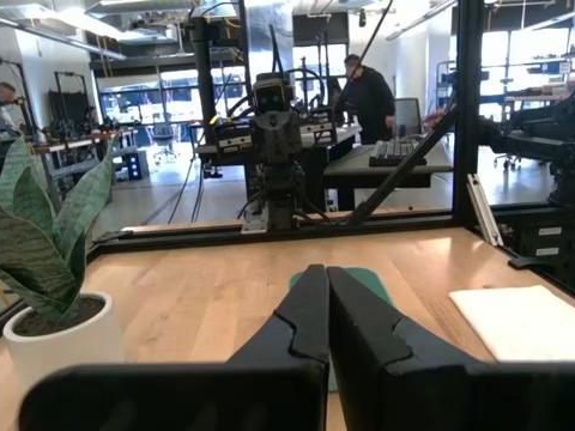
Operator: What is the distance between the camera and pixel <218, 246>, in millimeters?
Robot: 754
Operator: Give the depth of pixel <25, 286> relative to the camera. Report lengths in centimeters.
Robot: 34.1
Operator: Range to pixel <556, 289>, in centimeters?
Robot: 49.6
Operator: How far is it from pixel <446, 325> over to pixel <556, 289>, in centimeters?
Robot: 18.3
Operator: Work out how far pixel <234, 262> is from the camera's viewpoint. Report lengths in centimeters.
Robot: 66.7
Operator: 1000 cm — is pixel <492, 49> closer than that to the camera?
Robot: Yes.
